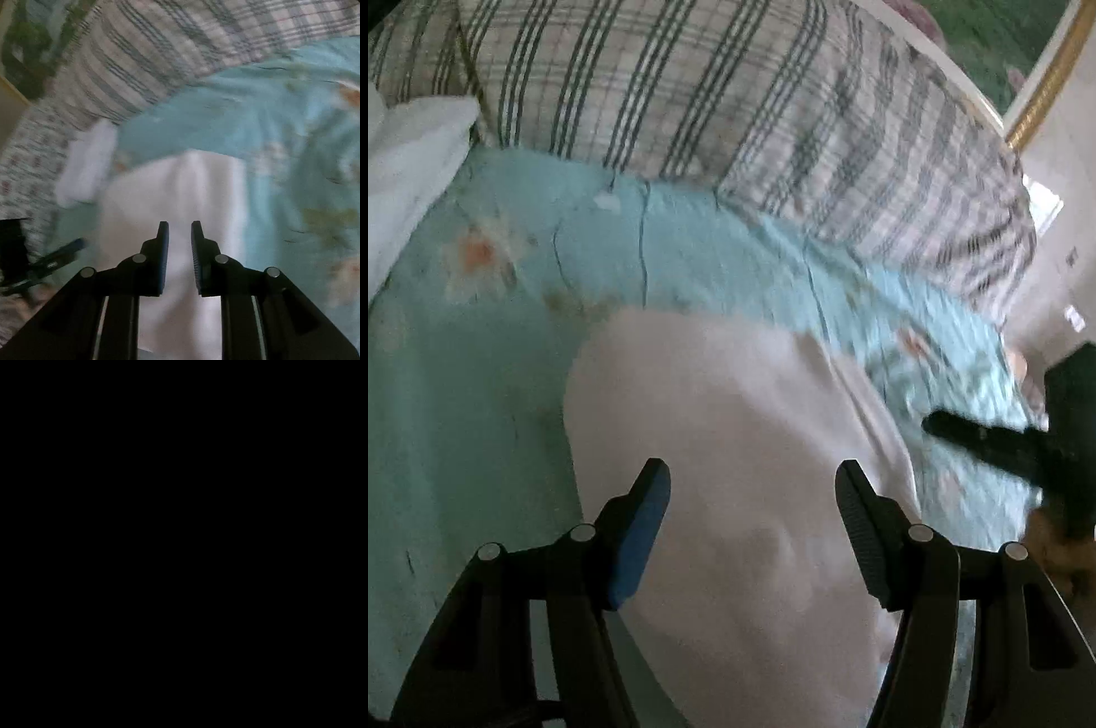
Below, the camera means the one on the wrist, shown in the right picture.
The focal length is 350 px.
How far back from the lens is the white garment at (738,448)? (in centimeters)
20.4
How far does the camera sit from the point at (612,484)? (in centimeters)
16.2
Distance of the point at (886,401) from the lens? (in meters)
0.419
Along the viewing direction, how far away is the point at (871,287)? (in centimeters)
52.2
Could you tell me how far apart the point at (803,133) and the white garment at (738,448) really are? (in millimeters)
418
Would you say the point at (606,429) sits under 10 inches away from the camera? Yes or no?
Yes
